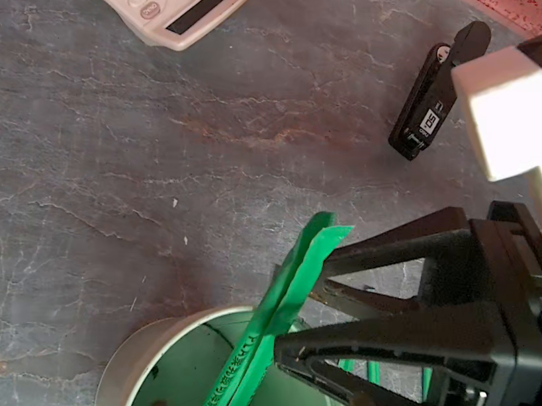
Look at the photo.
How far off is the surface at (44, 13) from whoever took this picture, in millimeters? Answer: ~345 millimeters
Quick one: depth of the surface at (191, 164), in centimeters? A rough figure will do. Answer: ~36 centimeters
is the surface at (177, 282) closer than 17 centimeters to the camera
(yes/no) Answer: No
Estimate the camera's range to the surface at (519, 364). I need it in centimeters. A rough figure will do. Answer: ~14 centimeters
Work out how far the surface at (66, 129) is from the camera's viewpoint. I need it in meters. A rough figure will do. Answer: ~0.33 meters
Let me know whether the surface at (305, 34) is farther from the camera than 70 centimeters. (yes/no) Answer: No
